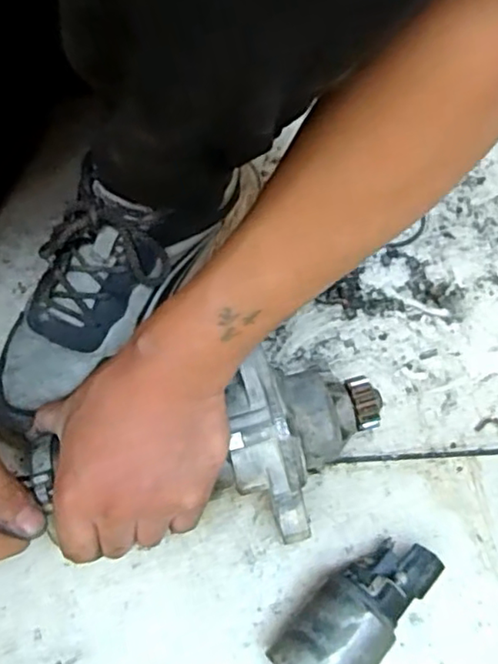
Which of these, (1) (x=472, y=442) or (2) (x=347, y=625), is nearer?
(2) (x=347, y=625)

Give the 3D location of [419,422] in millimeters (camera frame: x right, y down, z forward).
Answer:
(121, 64, 430)

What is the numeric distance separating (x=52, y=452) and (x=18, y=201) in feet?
0.81

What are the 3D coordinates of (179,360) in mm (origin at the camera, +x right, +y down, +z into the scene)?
(-35, 14, 310)

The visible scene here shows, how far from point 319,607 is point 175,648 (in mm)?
99

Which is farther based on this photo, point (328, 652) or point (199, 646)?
point (199, 646)

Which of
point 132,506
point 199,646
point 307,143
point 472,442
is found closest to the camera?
point 307,143

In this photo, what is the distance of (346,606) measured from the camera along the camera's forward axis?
332 mm

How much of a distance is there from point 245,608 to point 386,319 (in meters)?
0.23

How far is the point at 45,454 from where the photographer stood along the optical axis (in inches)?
13.84

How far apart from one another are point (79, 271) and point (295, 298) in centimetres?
16.7

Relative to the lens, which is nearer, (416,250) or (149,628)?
(149,628)

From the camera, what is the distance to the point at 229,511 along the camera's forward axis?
407 mm

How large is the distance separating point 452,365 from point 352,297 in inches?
3.56

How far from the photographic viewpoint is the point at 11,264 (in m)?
0.49

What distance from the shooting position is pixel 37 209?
20.02 inches

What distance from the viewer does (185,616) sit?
14.88 inches

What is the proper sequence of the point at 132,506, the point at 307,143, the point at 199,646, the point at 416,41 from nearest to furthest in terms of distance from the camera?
the point at 416,41 < the point at 307,143 < the point at 132,506 < the point at 199,646

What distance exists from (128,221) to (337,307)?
0.569 ft

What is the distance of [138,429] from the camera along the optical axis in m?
0.32

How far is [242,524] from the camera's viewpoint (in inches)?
15.86

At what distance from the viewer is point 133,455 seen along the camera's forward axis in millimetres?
316

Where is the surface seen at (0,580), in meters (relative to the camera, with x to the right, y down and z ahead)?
(-0.158, 0.158, 0.390)
